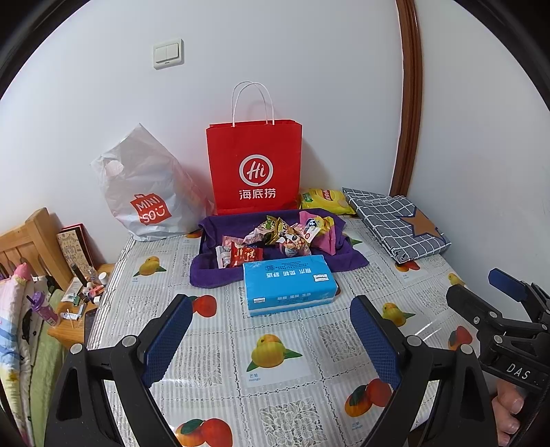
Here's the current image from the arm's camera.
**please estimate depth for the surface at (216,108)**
about 50.0 cm

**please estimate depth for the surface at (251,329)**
about 33.5 cm

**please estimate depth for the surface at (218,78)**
about 44.9 cm

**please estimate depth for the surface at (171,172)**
about 43.9 cm

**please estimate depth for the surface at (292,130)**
about 45.2 cm

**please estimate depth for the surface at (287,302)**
about 34.5 cm

